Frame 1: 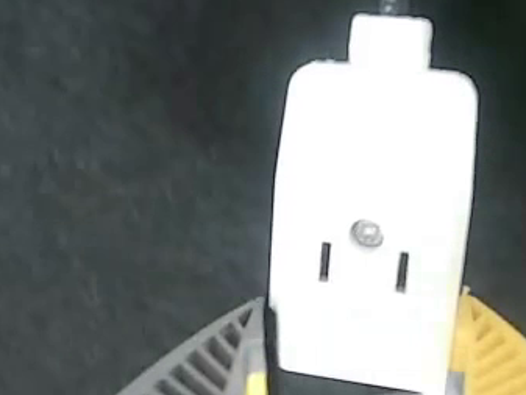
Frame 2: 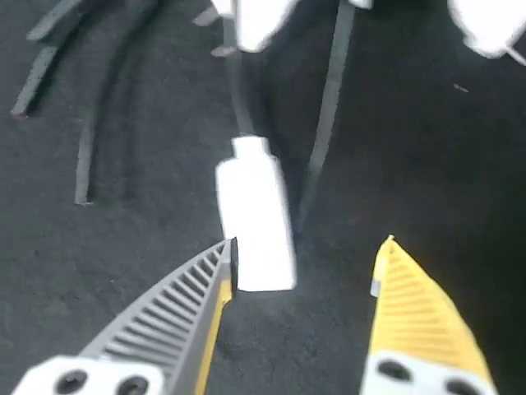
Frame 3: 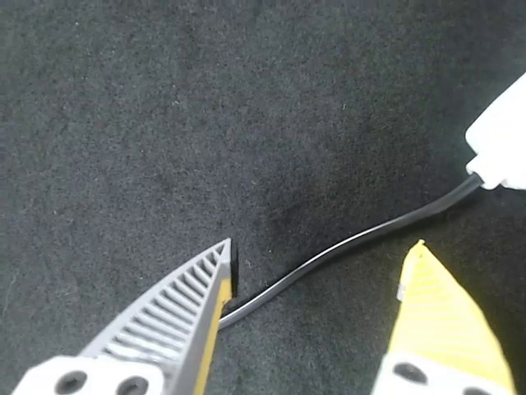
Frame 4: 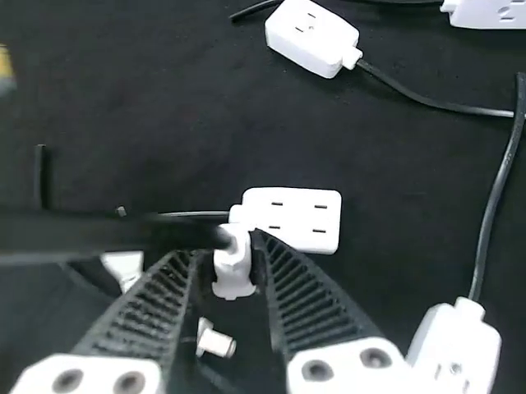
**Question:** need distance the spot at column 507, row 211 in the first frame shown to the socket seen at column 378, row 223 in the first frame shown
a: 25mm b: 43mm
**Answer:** b: 43mm

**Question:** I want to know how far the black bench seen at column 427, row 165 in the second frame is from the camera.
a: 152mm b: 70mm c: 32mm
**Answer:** a: 152mm

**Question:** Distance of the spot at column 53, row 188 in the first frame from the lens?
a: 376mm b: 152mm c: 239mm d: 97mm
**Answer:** b: 152mm

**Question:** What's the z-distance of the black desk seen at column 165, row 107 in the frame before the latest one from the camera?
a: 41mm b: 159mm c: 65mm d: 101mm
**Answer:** b: 159mm

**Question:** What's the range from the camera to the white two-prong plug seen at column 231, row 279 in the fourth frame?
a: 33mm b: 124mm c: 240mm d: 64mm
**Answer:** b: 124mm

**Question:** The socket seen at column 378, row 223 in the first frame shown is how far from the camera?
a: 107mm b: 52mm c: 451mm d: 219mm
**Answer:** a: 107mm

